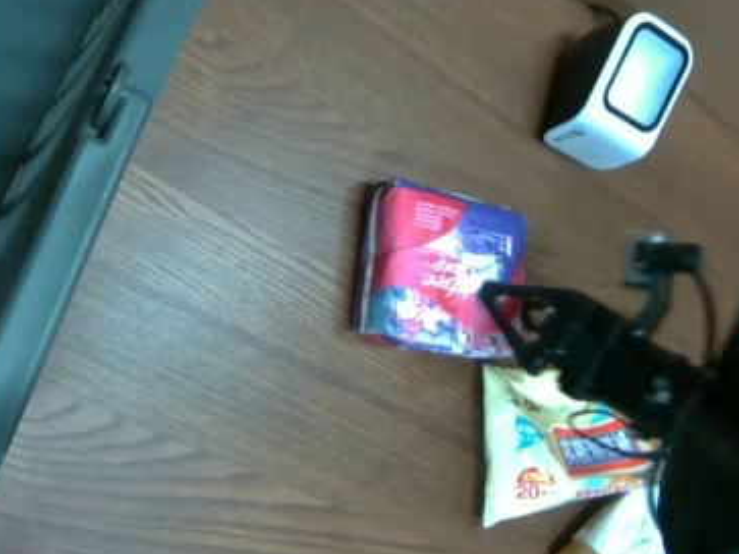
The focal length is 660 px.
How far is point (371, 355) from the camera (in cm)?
53.8
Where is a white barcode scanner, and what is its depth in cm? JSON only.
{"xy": [621, 68], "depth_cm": 57.4}
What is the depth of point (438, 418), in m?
0.56
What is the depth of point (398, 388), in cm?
54.6
